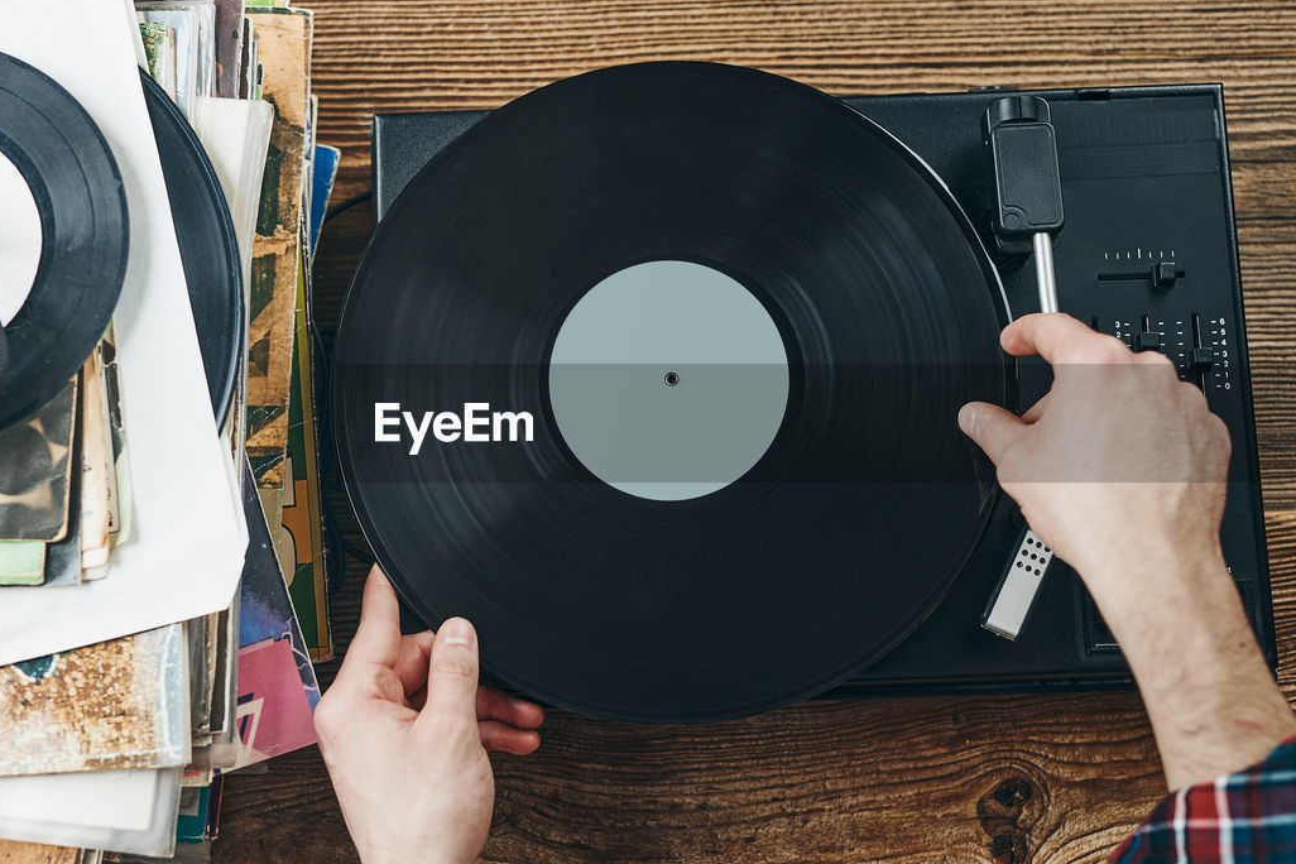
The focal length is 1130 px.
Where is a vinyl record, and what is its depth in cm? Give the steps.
Pixel: (672, 389)
Opposite edges: (337, 427), (1003, 360)
Apparent size = √((1003 − 337)² + (427 − 360)²) = 669 px
Actual size ≈ 29.7 cm
Distance = focal length × actual size / apparent size = 1130 × 29.7 / 669 = 50.2 cm
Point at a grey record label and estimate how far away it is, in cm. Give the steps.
Pixel: (668, 380)
Opposite edges: (574, 452), (764, 310)
Apparent size = √((764 − 574)² + (452 − 310)²) = 237 px
Actual size ≈ 11.0 cm
Distance = focal length × actual size / apparent size = 1130 × 11.0 / 237 = 52.4 cm
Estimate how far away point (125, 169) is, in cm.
49.5
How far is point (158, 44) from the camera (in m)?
0.51
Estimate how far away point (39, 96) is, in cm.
49.0
